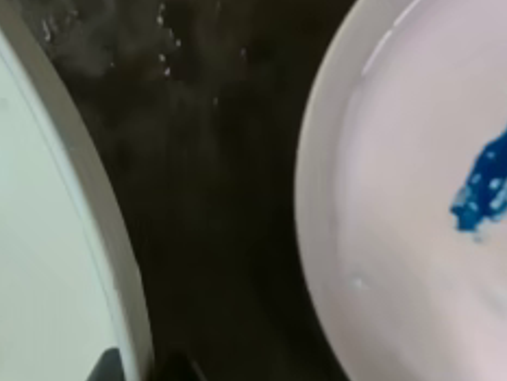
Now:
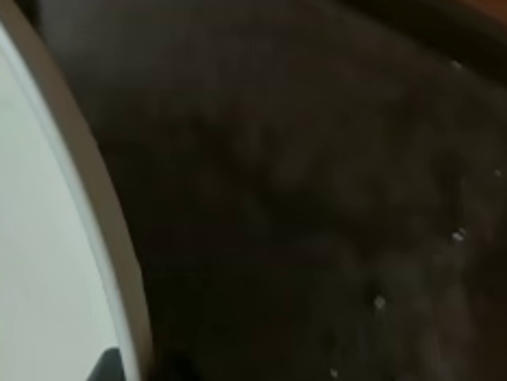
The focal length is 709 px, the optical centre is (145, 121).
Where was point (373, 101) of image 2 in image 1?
out of view
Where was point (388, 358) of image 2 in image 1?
[150, 217]
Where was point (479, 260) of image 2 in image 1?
[223, 98]
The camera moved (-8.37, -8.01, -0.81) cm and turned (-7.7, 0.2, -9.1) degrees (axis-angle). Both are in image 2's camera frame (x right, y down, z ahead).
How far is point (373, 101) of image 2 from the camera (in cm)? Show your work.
Match in image 1: out of view, so can't triangulate
Depth ~ 23.8 cm
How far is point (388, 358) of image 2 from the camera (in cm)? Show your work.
Match in image 1: (150, 217)
Lens distortion: small
With the camera's turn undone = (150, 217) rotated by (7.7, -0.2, 9.1) degrees = (140, 121)
Parallax in x = 140 - 388 = -248 px
Pixels from centre = 140 - 145 = -5 px
Depth = (focal length * move right - pixels from centre * move ahead) / parallax = (709 * (-8.37) - (-5) * (-0.81)) / (-248) = (-5934.33 - 4.05) / (-248) = -5938.38 / (-248) = 23.9 cm
